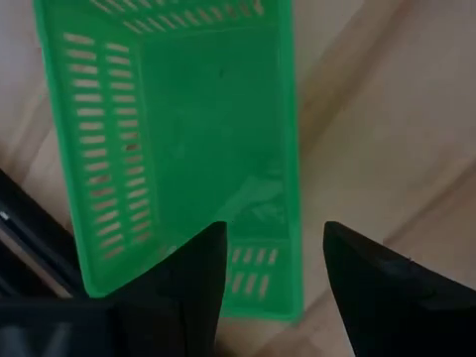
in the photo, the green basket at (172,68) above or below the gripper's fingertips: above
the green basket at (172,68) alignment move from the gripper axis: left: 56 millimetres, up: 54 millimetres
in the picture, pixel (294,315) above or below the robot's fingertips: below
